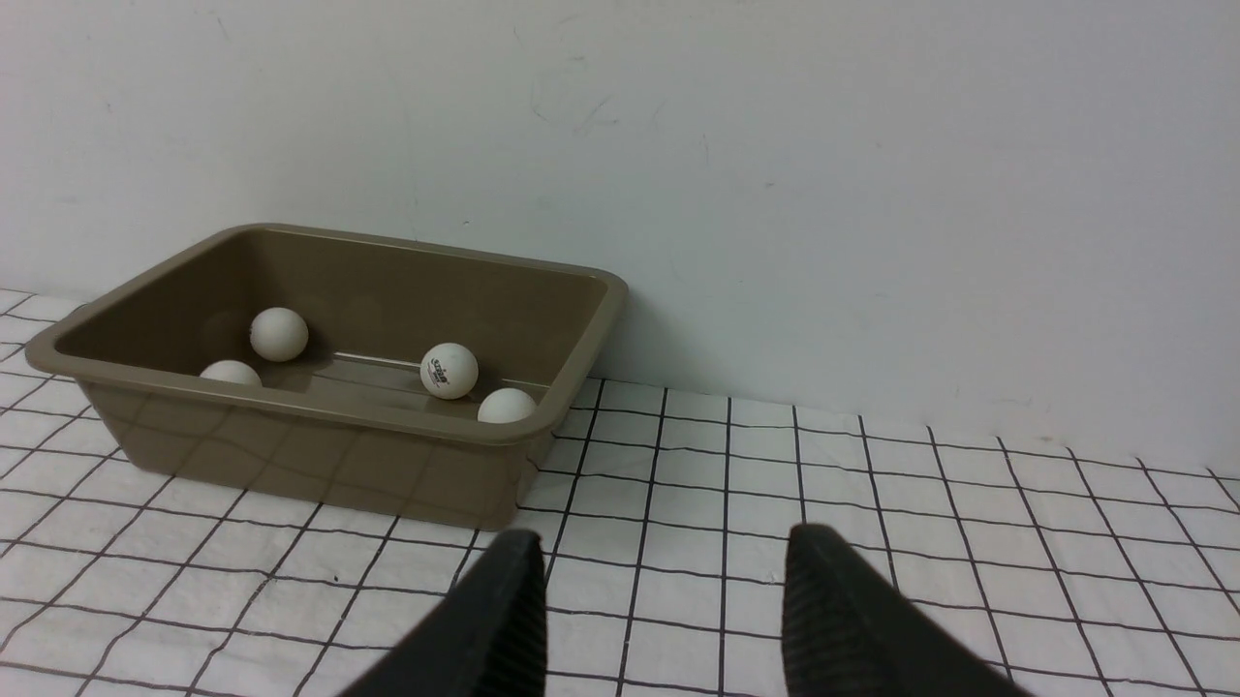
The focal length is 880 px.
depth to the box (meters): 0.459
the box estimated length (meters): 0.309
